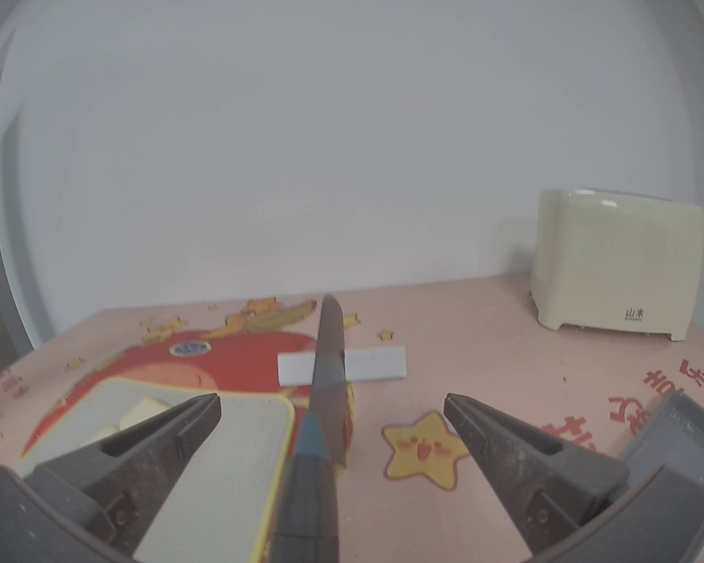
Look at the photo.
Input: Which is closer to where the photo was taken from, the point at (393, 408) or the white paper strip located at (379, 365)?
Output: the point at (393, 408)
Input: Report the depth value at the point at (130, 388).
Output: 7.4 in
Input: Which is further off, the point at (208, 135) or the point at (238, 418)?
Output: the point at (208, 135)
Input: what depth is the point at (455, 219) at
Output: 15.8 in
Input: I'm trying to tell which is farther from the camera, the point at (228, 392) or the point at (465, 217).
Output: the point at (465, 217)
